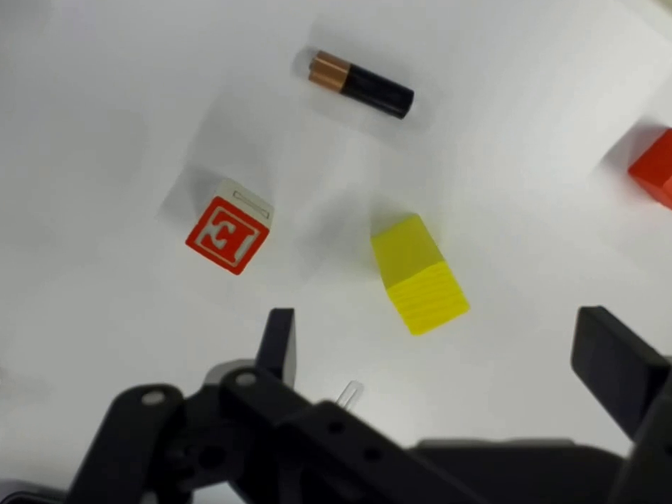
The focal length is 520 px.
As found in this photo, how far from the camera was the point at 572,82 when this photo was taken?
24.2 centimetres

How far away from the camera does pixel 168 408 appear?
0.105m

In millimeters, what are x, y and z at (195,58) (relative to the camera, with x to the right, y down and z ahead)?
(-62, -85, 230)

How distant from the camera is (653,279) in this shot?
28.9cm

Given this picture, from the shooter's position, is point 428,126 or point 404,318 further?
point 428,126

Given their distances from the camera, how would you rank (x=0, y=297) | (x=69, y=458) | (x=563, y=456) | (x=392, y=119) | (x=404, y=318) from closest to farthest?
(x=563, y=456) → (x=404, y=318) → (x=392, y=119) → (x=0, y=297) → (x=69, y=458)

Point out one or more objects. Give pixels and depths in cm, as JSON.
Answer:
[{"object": "lettered cube", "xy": [228, 234], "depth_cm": 23.2}, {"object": "battery", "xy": [366, 84], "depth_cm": 22.6}, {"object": "yellow block", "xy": [422, 280], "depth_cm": 21.2}]

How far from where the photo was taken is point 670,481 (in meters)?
0.077

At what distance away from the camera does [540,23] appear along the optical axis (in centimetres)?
23.0

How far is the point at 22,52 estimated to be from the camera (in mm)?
226

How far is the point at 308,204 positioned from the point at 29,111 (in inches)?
5.24

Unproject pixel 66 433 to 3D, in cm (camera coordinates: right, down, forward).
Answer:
(-16.2, 11.0, 31.5)

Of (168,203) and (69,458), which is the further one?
(69,458)

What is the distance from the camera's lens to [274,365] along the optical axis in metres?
0.125

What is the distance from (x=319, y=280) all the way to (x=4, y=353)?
179mm

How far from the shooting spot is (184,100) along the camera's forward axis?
0.237 m

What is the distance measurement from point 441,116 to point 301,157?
0.226 ft

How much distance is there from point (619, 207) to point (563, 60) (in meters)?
0.083
